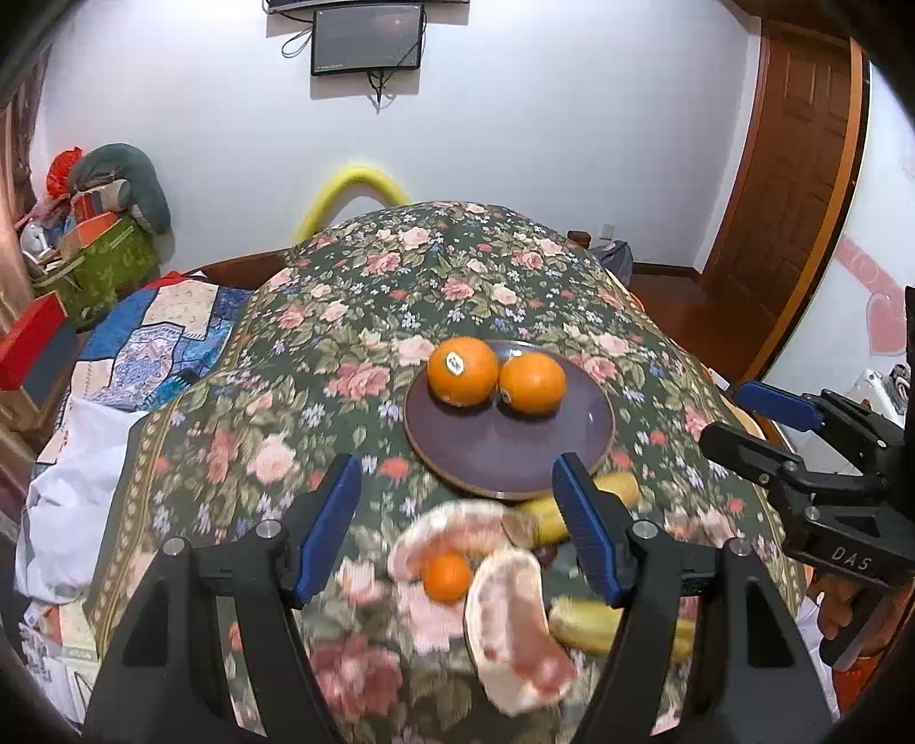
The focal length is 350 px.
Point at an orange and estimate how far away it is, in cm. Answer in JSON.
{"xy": [462, 370], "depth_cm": 29.9}
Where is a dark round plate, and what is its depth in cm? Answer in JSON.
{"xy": [487, 450], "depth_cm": 29.8}
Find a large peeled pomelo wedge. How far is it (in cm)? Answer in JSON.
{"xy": [532, 657], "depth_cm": 14.9}
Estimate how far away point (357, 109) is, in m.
1.03
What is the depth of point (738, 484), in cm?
28.4
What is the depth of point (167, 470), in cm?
25.0
